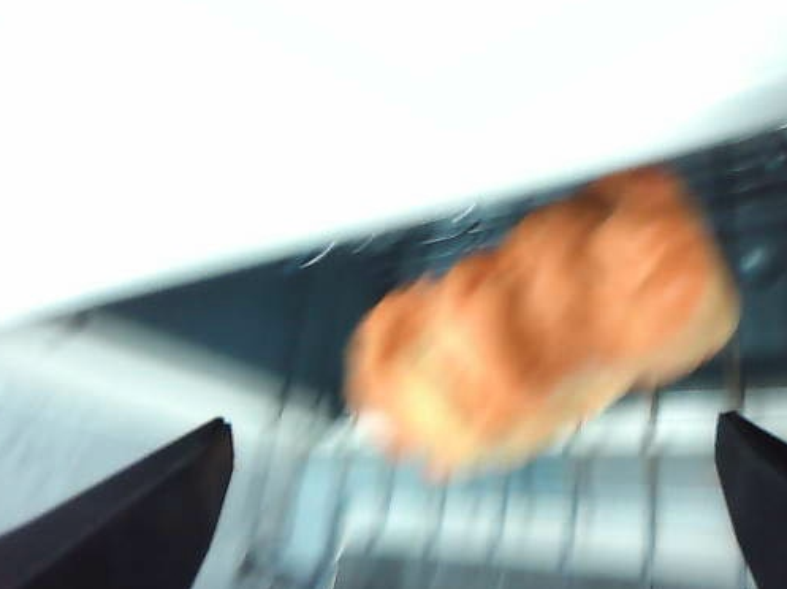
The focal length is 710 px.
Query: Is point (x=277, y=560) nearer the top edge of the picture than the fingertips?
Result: No.
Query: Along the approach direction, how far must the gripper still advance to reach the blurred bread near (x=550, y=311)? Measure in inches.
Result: Close to 1.6in.
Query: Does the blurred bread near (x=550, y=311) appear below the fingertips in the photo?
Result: No.
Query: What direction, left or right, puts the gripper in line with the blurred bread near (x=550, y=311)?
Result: Should be right.
